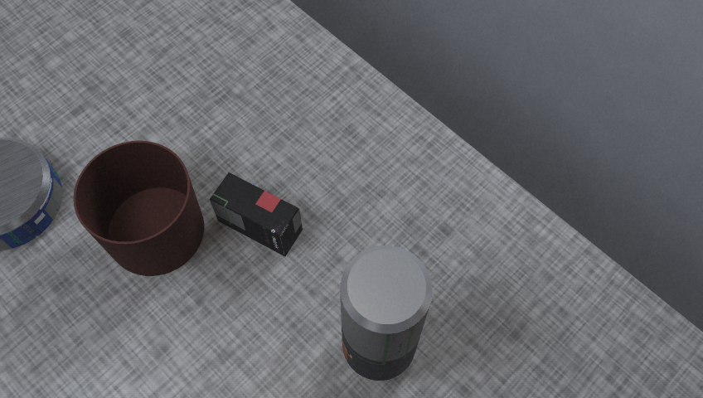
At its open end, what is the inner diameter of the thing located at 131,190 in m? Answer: 0.08
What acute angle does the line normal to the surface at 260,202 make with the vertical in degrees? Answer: 0
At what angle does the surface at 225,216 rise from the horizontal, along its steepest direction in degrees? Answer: 90
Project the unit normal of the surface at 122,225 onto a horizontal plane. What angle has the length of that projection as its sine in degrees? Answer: 0
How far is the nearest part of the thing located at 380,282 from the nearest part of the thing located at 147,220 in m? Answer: 0.13
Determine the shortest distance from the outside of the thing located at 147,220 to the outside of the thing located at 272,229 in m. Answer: 0.01
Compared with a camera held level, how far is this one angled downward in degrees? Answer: 64
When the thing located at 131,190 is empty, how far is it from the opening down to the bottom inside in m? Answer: 0.07
